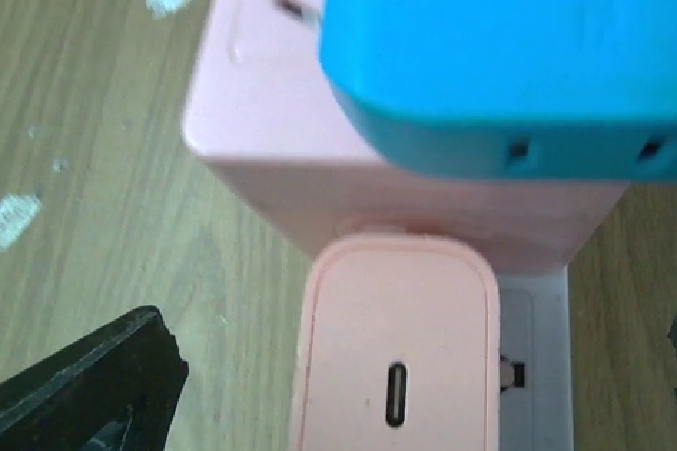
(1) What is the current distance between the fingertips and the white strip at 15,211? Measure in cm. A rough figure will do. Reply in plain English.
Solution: It's 15 cm.
